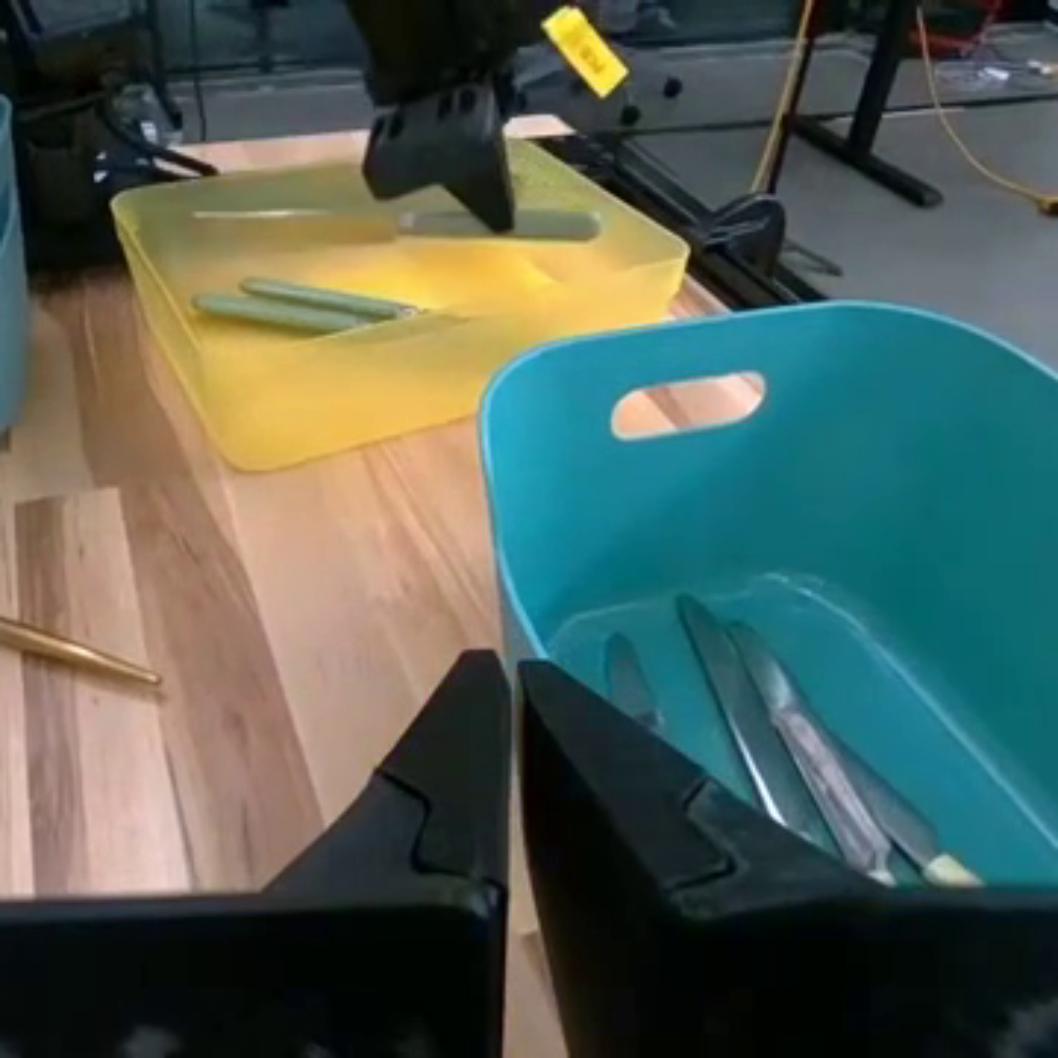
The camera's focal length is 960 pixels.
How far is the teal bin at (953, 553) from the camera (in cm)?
31.8
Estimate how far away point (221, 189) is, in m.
0.54
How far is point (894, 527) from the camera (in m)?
0.35
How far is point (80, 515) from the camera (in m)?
0.41
